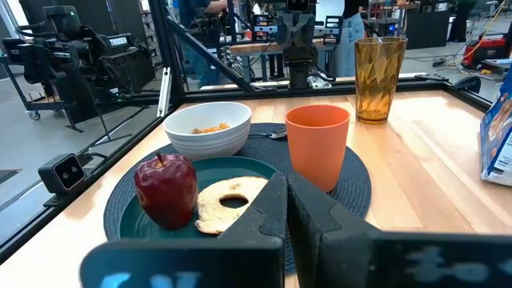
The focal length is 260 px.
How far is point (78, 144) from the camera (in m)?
2.88
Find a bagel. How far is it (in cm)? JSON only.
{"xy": [219, 216], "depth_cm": 29.2}
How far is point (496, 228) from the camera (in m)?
0.27
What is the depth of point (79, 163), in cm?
41.2
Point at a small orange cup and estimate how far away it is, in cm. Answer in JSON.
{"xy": [322, 143], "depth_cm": 29.3}
